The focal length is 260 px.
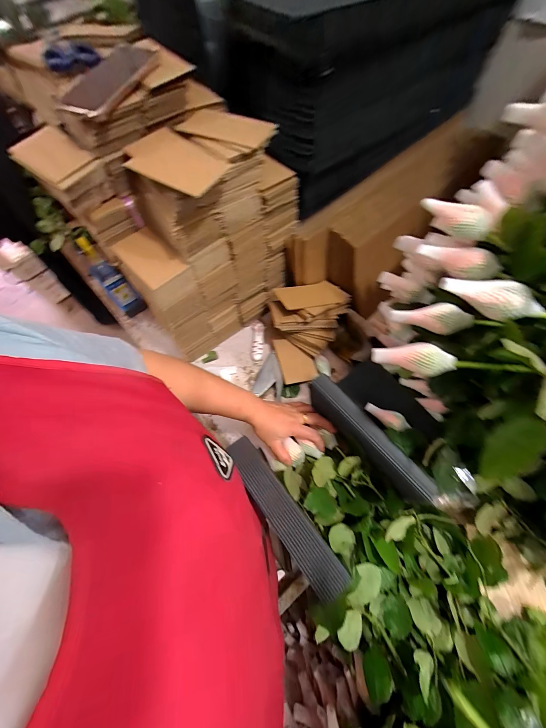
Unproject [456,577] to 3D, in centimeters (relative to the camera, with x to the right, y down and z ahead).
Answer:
(25.3, 29.5, 36.4)

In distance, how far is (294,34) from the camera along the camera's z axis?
1.177 feet

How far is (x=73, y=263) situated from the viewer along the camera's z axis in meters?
0.806

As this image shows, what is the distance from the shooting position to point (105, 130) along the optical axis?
39.5 cm

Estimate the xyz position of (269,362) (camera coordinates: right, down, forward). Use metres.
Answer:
(-0.007, -0.002, 0.631)

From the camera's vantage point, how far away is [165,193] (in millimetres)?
370

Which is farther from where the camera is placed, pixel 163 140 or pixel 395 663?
pixel 163 140

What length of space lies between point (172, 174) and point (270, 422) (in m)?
0.514

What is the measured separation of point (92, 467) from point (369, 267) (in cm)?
61.8

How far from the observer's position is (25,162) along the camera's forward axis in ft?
1.301

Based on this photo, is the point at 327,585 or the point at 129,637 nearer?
the point at 129,637

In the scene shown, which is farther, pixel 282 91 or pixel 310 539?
pixel 282 91

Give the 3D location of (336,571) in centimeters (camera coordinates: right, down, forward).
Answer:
(7.4, 24.2, 30.9)

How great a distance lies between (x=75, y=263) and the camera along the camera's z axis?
795mm

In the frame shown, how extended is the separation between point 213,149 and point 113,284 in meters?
0.390

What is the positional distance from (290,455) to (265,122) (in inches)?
22.75

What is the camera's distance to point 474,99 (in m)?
0.662

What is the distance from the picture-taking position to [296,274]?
643 mm

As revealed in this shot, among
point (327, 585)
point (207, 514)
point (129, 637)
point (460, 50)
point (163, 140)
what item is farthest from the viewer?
point (460, 50)

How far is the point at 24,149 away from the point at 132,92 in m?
0.185

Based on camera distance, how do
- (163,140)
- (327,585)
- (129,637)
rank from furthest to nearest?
(163,140) > (327,585) > (129,637)

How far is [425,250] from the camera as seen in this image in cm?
32.1

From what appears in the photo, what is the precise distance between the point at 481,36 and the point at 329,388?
80.7 centimetres
